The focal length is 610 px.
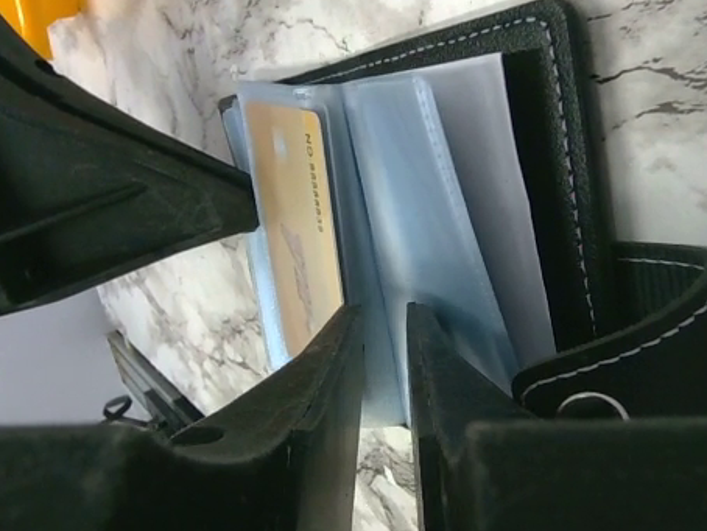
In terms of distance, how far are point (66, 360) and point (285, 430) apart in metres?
0.805

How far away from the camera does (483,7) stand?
0.106 meters

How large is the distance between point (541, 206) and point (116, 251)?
148 millimetres

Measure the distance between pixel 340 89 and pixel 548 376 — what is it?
0.081 meters

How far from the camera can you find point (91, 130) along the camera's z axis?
7.40 inches

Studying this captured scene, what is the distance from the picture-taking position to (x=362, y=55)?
0.140m

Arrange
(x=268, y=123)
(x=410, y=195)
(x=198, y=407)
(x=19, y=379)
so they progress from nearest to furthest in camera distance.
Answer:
1. (x=410, y=195)
2. (x=268, y=123)
3. (x=198, y=407)
4. (x=19, y=379)

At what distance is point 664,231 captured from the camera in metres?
0.091

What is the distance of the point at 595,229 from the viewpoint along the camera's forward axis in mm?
96

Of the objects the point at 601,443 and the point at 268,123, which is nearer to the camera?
the point at 601,443

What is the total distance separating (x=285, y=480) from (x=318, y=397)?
0.031 metres

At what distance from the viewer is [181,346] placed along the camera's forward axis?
1.449ft

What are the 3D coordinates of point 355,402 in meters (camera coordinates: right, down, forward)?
(0.001, 0.027, 0.124)

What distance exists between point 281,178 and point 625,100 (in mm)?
103

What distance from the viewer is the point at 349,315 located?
0.443 feet

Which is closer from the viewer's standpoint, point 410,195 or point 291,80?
point 410,195

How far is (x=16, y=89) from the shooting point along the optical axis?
7.24 inches

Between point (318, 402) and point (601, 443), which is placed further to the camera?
point (318, 402)

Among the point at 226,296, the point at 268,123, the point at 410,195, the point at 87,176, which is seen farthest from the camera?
the point at 226,296

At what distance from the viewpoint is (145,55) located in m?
0.285

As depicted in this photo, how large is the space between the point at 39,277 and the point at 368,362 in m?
0.113

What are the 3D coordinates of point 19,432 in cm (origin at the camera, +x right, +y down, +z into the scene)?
(-1.9, 0.9, 3.6)

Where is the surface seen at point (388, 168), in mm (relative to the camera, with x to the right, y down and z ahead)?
(8, -21, 130)
